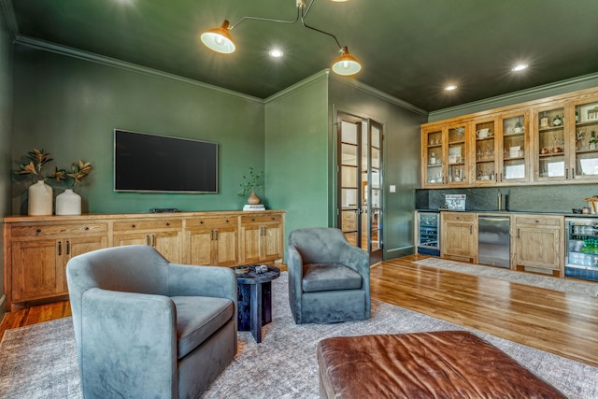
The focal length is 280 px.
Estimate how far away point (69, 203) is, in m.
3.233
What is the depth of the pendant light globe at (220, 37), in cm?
231.2
